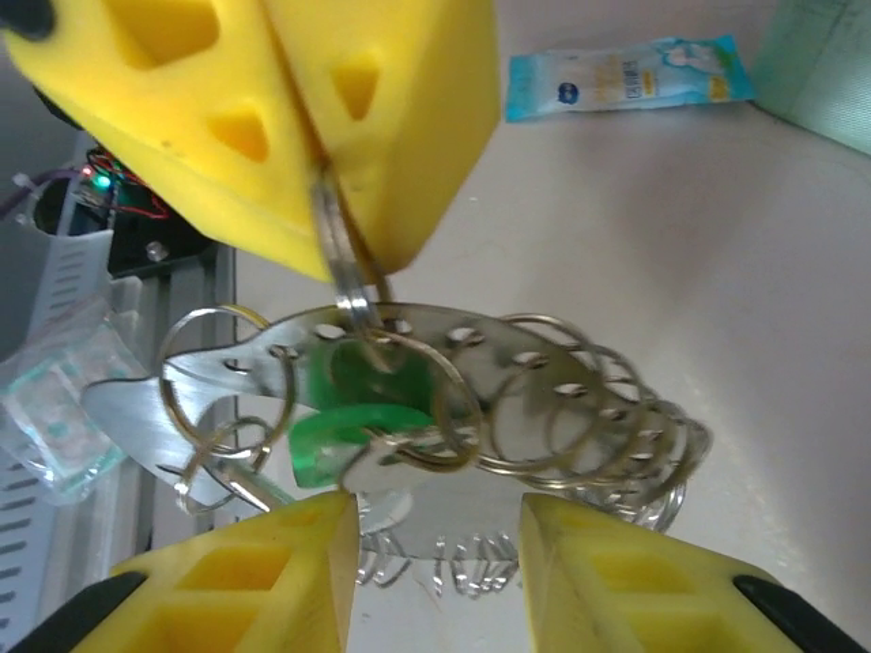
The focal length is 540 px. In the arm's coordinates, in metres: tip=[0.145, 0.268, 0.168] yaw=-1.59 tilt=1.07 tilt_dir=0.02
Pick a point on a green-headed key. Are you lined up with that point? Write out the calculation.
Green-headed key: at (342, 433)
Where the gripper would land if lowered straight down: (463, 620)
Gap right in the image ≈ -0.015 m
Gap up in the image ≈ 0.009 m
Image right, in the arm's axes = (cos(yaw), sin(yaw)) = (cos(-1.59), sin(-1.59)) = (-0.019, -1.000)
Image up, in the arm's axes = (-sin(yaw), cos(yaw)) = (1.000, -0.019)
Move = gap right × image right + gap up × image up = -0.015 × (-0.019, -1.000) + 0.009 × (1.000, -0.019) = (0.009, 0.015) m
New position = tip + move = (0.145, 0.268) + (0.009, 0.015) = (0.154, 0.283) m
Distance to move = √(0.009² + 0.015²) = 0.017 m
Lined up (within 0.02 m)? 0.017 < 0.02, so yes
